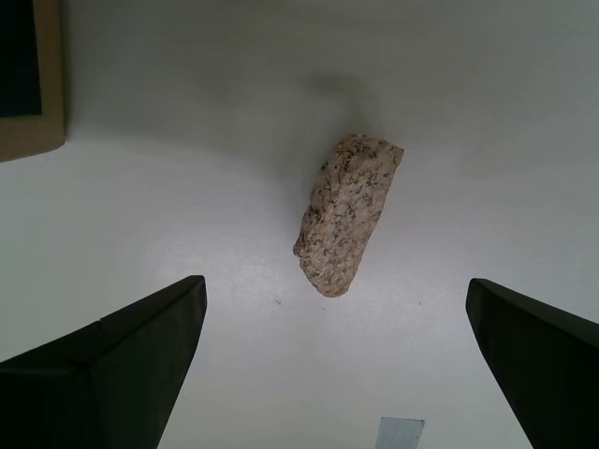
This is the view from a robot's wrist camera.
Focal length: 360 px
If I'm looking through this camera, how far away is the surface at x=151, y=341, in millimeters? 76 mm
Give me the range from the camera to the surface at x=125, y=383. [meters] 0.067 m
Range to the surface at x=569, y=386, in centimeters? 7.0 cm
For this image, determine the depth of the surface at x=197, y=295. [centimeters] 9.8 cm
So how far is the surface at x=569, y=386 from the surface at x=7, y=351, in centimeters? 23.2 cm
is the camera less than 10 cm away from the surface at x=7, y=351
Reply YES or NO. NO
